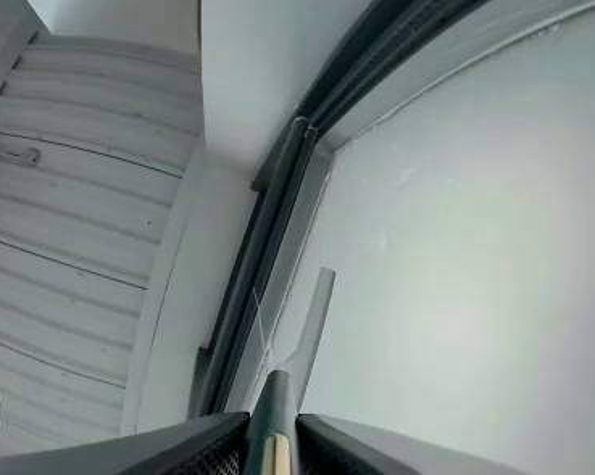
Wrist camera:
which is nearer, the point at (x=131, y=314) or the point at (x=402, y=342)

The point at (x=402, y=342)

Check whether the point at (x=186, y=369) lies at a greater depth than the point at (x=224, y=89). True or false?

True

Ranking the point at (x=341, y=446) and the point at (x=207, y=261) by distance from the camera, which comes out farther?

The point at (x=207, y=261)

Tell me the distance from the viewpoint to the point at (x=482, y=337). Use millimeters.

Around 142 mm

Give me the direct distance from the point at (x=186, y=369) to the point at (x=207, y=261). Use millimeters.

Around 587 mm

